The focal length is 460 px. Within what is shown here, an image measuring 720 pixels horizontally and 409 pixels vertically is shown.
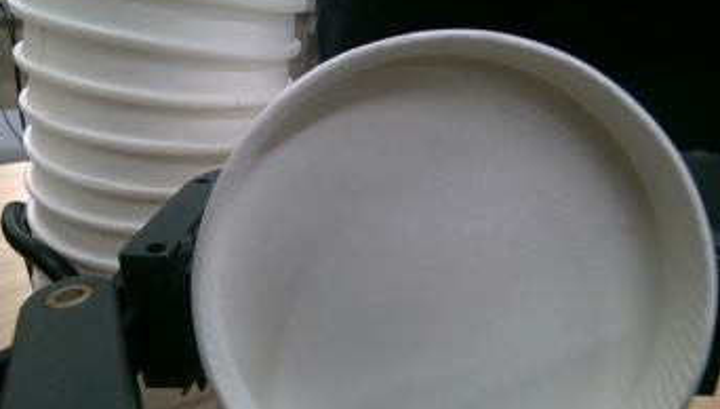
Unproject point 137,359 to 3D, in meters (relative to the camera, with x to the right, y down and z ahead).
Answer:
(-0.035, 0.025, 0.073)

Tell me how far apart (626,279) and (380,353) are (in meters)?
0.04

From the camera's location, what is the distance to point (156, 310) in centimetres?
7.4

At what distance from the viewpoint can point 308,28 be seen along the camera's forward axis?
1.95 metres

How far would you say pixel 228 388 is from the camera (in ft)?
0.24

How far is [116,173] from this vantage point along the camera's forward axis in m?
0.13

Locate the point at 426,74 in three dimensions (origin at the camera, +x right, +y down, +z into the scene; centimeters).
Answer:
(1.1, -2.1, 7.4)

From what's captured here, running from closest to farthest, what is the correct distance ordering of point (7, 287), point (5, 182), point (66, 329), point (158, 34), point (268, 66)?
point (66, 329), point (158, 34), point (268, 66), point (7, 287), point (5, 182)

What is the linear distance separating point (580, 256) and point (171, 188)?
0.11 meters

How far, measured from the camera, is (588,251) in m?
0.08

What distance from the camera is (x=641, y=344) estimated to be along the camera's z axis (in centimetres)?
7.5

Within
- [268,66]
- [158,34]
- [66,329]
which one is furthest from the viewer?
[268,66]

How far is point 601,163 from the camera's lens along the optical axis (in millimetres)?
77

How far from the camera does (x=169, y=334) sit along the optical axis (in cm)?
7.5

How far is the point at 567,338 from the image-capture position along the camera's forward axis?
7.6 centimetres

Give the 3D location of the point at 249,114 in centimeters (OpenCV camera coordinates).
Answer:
(-3.4, -2.8, 14.1)

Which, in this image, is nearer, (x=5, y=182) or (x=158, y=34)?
(x=158, y=34)

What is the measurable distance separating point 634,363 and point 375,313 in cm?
4.3

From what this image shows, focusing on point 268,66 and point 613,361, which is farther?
point 268,66

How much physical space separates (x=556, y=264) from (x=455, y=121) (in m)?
0.03

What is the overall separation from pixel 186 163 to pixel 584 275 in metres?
0.11

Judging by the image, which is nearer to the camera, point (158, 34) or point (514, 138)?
point (514, 138)

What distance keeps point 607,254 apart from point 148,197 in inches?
4.67
